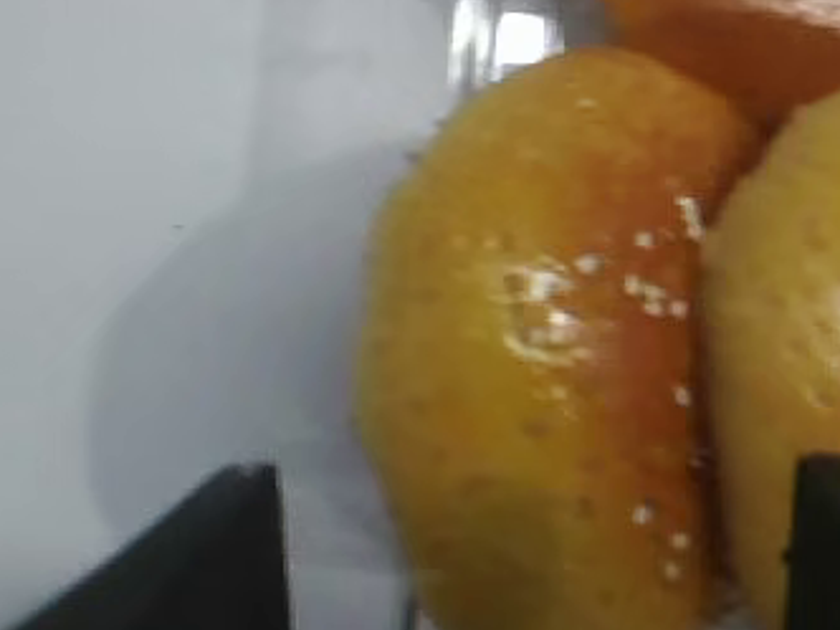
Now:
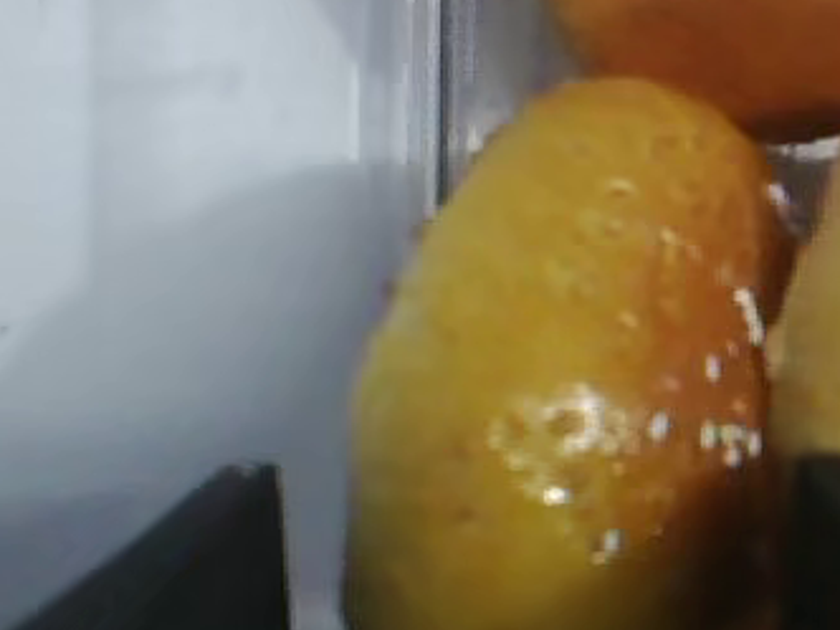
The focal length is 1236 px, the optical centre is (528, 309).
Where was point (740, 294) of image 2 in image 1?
[682, 200]
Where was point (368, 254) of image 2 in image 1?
hidden
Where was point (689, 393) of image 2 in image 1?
[622, 253]
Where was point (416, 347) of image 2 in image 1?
[419, 193]
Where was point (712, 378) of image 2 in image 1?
[644, 246]
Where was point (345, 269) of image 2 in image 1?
hidden
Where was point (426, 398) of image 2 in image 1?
[418, 225]
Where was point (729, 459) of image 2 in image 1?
[651, 309]
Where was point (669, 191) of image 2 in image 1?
[635, 117]
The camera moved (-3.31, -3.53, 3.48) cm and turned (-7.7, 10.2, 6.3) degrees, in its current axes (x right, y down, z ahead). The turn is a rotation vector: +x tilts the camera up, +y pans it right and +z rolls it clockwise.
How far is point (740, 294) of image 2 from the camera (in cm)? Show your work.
Match in image 1: (682, 200)
Lens distortion: small
Corrected for the turn = (682, 200) rotated by (7.7, -10.2, -6.3) degrees = (440, 26)
Shift in x = 440 - 740 = -300 px
Pixels from centre = 440 - 528 = -88 px
Depth = (focal length × move right - pixels from centre × move ahead) / shift = (1236 × (-3.31) - (-88) × 3.48) / (-300) = (-4091.16 - (-306.24)) / (-300) = -3784.92 / (-300) = 12.6 cm
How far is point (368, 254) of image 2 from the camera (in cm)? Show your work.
Match in image 1: hidden, so can't triangulate
Depth ≈ 17.8 cm
